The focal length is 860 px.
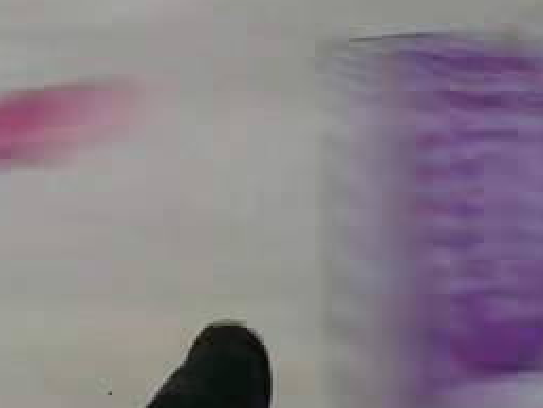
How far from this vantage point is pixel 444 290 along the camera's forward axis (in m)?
0.18

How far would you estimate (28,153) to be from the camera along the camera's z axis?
0.24 metres

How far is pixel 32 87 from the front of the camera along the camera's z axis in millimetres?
264

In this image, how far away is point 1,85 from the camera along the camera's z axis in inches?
10.50
